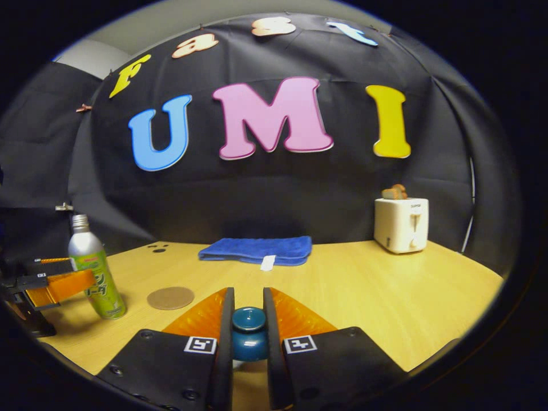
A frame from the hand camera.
(1) is the dark blue lid located at (248,337) further away than 0.056 m from cam
a: Yes b: No
Solution: a
(2) What's the range from the camera to point (267,213)?
a: 0.407 m b: 0.672 m
Solution: b
(3) How far into the scene is the tan coaster located at (170,297), counting from the camera?
a: 0.940 m b: 0.281 m c: 0.514 m
Solution: b
(4) What depth does the camera see point (284,332) at?
a: 0.124 m b: 0.075 m
Solution: b
(5) The tan coaster located at (170,297) and the dark blue lid located at (248,337): distance?
a: 0.300 m b: 0.138 m
Solution: a
